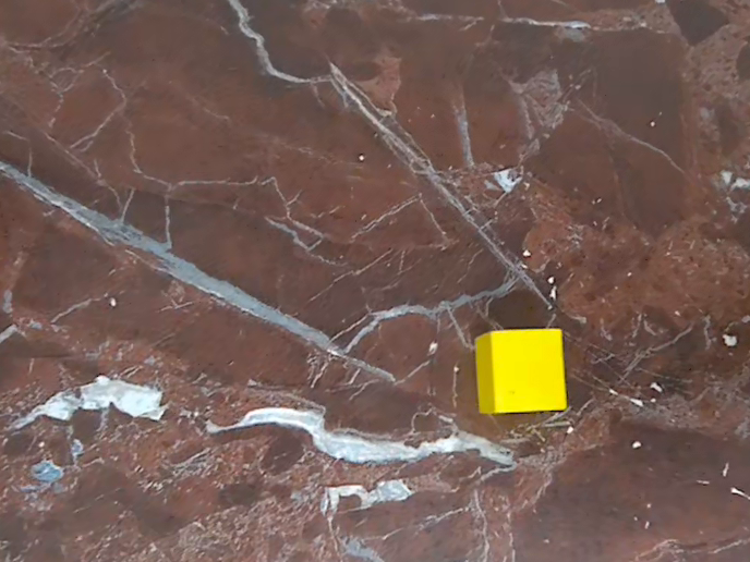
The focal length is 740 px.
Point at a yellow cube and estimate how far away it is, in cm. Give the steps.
Pixel: (517, 353)
Edges: (478, 373), (563, 368)
Size in the image = sqrt((563 - 478)**2 + (373 - 368)**2) = 85 px
Actual size ~ 3.4 cm
Depth = focal length * actual size / size in the image = 740 * 3.4 / 85 = 29.6 cm
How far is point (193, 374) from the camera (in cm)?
30.1
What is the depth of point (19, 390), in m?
0.290
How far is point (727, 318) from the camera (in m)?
0.341
